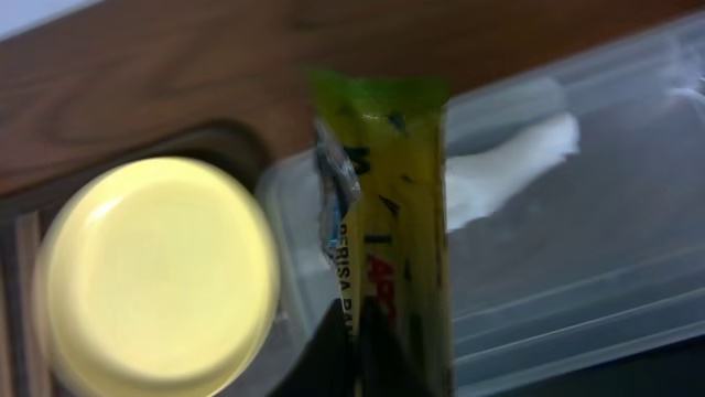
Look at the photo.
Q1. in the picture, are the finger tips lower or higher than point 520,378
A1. higher

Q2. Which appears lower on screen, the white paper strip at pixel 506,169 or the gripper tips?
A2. the gripper tips

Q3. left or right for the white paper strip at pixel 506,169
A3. right

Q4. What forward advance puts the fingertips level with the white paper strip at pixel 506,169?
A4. approx. 16.7 cm

